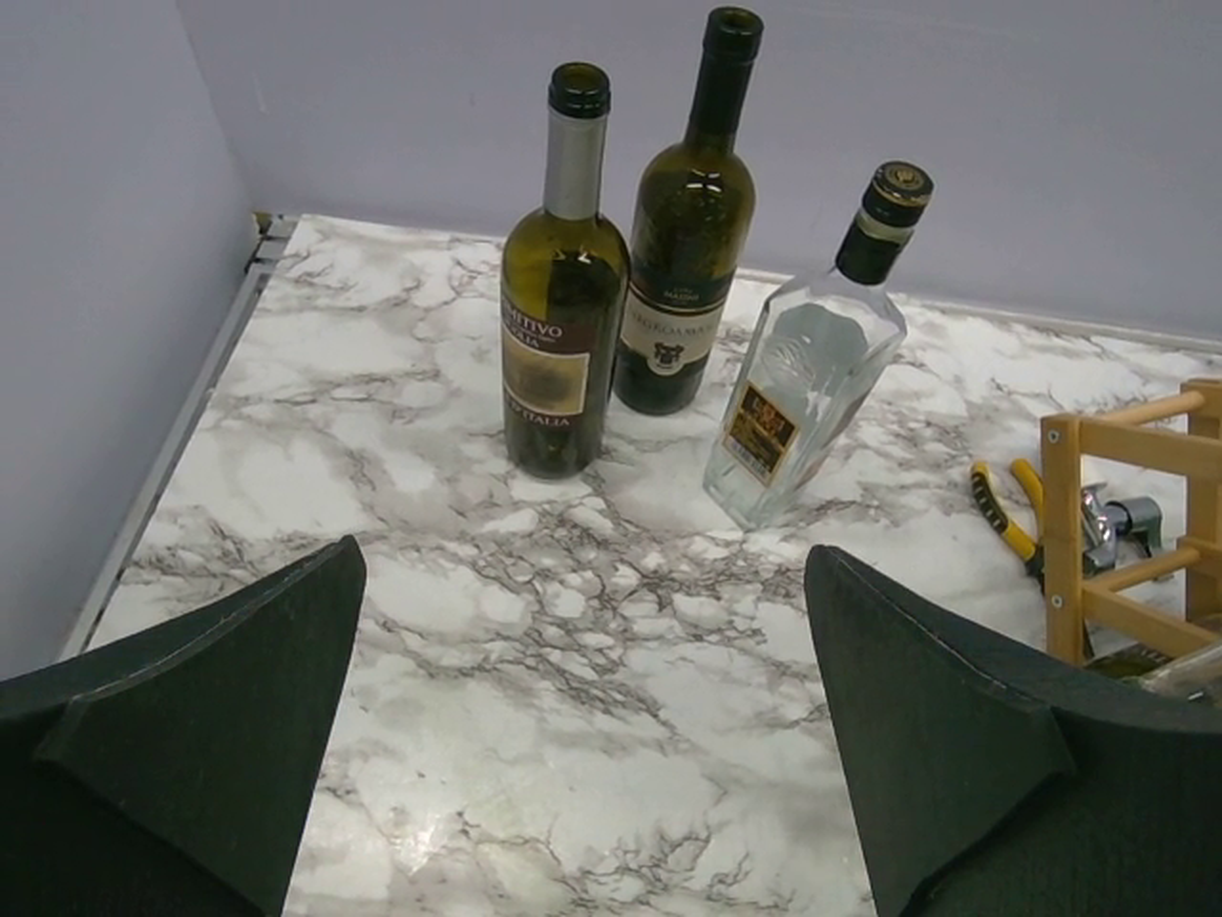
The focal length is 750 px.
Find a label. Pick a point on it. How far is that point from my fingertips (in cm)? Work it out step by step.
Where the fingertips would meet: at (583, 563), depth ~ 14.9 cm
Label: at (545, 358), depth ~ 44.1 cm
Forward = object depth - fingertip depth = 44.1 - 14.9 = 29.2 cm
Right of the fingertips ~ -3.6 cm
Down from the fingertips ~ -8.3 cm
Distance = sqrt(forward**2 + right**2 + down**2) = sqrt(29.2**2 + (-3.6)**2 + (-8.3)**2) = 30.6 cm
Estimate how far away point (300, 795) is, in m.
0.120
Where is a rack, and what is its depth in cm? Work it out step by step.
Pixel: (1075, 600)
Edge pixels: (1131, 407), (1131, 635)
Apparent size = 635 - 407 = 228 px
Real size ~ 13.2 cm
Distance from the camera = focal length * real size / apparent size = 750 * 13.2 / 228 = 43.4 cm
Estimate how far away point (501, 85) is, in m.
0.589
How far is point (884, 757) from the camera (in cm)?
10.7
